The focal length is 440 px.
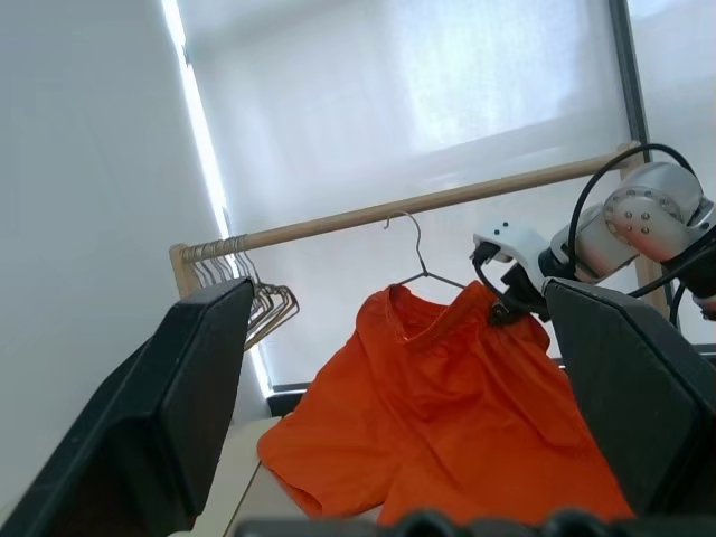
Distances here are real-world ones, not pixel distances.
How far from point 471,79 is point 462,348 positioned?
0.871 meters

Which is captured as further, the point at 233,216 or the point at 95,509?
the point at 233,216

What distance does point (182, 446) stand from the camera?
2.61 inches

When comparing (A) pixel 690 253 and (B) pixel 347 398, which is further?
(B) pixel 347 398

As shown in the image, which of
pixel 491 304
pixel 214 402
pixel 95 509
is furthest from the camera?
pixel 491 304

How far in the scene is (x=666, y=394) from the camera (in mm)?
65

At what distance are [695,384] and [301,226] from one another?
769 millimetres

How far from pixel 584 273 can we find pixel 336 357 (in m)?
0.296

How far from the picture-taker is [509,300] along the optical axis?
437mm

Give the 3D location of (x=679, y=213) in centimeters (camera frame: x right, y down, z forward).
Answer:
(24.7, -4.3, 33.2)

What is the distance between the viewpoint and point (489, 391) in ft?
1.542

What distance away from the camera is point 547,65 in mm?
1076

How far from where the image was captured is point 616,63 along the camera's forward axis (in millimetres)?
1036

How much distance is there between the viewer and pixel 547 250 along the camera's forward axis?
1.401 ft

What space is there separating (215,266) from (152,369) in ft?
2.588

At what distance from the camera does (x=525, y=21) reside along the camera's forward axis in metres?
1.067

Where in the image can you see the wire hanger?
[416, 245]

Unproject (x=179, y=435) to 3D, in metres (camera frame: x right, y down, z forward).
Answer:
(-0.027, 0.025, 0.066)
